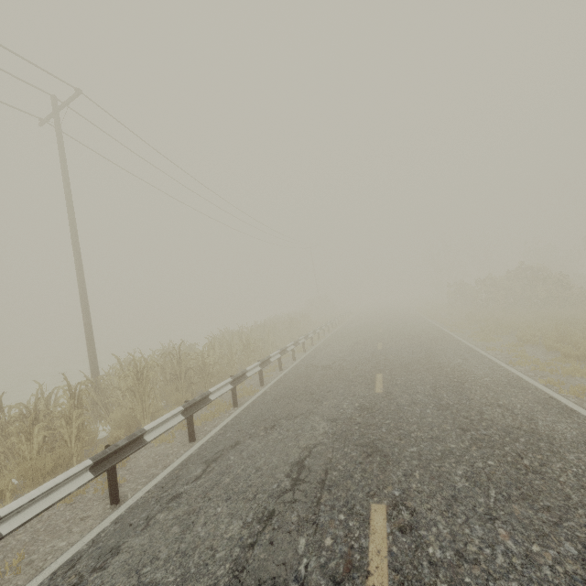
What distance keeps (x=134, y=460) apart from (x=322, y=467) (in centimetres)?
418

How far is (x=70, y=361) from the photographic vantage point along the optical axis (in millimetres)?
34906

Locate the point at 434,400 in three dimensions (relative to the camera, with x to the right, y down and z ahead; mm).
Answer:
(3138, 2387, 6500)

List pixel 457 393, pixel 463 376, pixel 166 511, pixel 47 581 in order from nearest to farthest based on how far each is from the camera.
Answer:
pixel 47 581
pixel 166 511
pixel 457 393
pixel 463 376

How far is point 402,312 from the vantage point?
106 feet

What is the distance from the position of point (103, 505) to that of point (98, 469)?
0.96 meters

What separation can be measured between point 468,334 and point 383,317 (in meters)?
13.6

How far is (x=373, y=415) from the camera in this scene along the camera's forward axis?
240 inches

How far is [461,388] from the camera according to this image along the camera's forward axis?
279 inches

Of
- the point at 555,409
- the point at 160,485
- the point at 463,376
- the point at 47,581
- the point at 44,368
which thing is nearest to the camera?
the point at 47,581

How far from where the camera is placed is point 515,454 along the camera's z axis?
4215 mm

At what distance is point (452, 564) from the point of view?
2658 mm

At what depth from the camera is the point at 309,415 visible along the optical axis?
6.59 meters

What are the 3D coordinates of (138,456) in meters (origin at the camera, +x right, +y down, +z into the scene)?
(-3.28, 3.48, 6.23)

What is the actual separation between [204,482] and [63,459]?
338cm

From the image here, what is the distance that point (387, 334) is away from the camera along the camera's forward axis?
17109 mm

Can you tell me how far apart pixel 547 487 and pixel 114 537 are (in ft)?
17.5

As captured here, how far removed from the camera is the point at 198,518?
12.3ft

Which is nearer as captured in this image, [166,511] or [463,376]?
[166,511]

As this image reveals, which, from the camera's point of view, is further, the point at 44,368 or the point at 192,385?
the point at 44,368

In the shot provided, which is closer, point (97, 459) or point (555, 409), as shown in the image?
point (97, 459)

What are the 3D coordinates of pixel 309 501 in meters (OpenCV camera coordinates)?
(0.20, 2.66, 3.74)

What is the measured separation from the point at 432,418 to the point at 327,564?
12.0 feet
